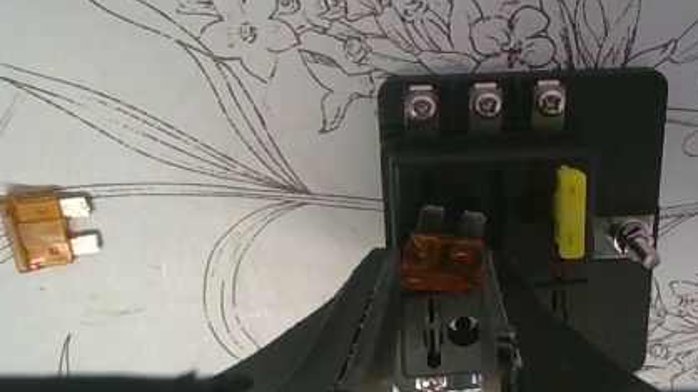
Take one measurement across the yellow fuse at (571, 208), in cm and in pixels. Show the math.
True size ≈ 2.0 cm
Endpoints: (571, 167), (571, 259)
Size in pixels = 259 - 167 = 92 px
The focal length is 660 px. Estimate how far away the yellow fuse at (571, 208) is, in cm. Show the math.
Distance from the camera = focal length × true size / size in pixels = 660 × 2.0 / 92 = 14.3 cm
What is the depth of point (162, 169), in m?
0.16
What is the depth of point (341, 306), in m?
0.10
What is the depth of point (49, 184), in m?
0.16
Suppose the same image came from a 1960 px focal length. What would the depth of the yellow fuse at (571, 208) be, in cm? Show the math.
Distance from the camera = focal length × true size / size in pixels = 1960 × 2.0 / 92 = 42.6 cm
